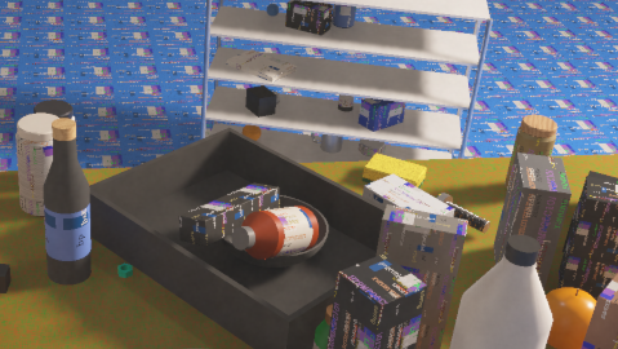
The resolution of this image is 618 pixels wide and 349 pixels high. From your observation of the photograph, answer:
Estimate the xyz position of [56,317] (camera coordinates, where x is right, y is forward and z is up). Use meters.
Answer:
(-0.328, 1.213, -0.185)

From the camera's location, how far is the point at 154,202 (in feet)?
4.823

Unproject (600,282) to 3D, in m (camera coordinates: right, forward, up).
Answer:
(0.403, 1.350, -0.150)

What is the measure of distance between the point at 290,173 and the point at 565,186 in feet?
1.347

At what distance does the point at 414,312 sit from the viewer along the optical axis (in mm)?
1033

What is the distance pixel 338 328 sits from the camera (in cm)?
105.5

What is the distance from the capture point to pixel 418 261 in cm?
117.3

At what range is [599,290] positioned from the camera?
4.449 feet

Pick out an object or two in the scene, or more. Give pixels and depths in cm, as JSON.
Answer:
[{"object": "sponge", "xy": [392, 167], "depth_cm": 159.3}, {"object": "box", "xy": [370, 345], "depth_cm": 101.6}]

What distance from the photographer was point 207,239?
1.264 metres

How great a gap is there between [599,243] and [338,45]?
5.132 feet

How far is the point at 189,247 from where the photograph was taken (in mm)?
1375

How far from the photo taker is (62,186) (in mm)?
1202

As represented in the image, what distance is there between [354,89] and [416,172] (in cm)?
129.9
